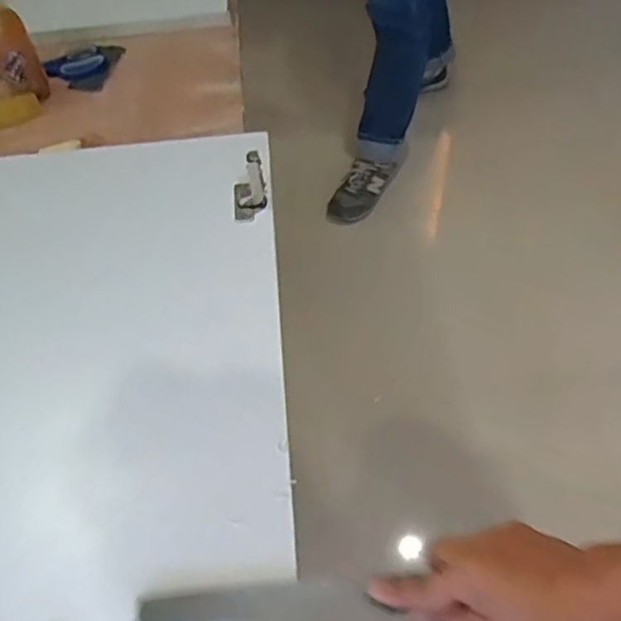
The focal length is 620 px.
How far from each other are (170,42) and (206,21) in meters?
0.07

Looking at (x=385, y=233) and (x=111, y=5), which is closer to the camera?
(x=111, y=5)

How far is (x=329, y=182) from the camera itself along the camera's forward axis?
2.08 metres

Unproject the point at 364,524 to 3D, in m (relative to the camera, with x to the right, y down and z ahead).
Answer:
(0.115, 0.452, 1.312)

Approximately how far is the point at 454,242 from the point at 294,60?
823 mm

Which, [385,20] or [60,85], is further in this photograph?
[385,20]

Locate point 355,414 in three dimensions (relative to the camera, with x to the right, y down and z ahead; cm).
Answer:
(9.2, 21.3, 127.1)

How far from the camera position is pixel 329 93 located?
209.0 cm

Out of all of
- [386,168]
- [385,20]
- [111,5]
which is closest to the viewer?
[111,5]

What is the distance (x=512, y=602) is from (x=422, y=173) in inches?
69.21

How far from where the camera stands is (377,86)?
5.507ft

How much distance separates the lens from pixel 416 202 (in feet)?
6.62

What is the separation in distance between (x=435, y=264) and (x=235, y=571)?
5.418 ft

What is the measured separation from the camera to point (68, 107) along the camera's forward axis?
2.908 feet

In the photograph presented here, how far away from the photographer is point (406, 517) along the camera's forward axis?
4.245 ft

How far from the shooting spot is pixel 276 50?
2109 mm

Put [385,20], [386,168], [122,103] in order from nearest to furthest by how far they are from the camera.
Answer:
[122,103] < [385,20] < [386,168]

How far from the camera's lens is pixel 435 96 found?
2.04 m

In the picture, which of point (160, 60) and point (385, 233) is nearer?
point (160, 60)

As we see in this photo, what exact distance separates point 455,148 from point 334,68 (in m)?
0.50

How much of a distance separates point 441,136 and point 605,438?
1.04 m

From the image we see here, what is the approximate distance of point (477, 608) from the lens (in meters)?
0.41

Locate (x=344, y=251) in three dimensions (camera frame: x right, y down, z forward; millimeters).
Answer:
(115, -198, 2072)
